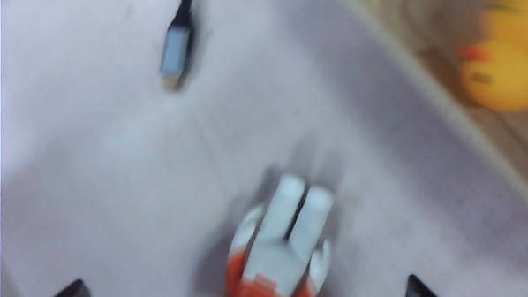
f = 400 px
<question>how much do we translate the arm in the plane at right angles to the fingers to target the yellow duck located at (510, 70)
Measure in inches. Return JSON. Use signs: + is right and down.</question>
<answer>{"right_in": 3.3, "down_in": -1.1}</answer>
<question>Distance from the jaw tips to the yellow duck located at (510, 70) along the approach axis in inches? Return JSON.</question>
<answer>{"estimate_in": 2.6}</answer>
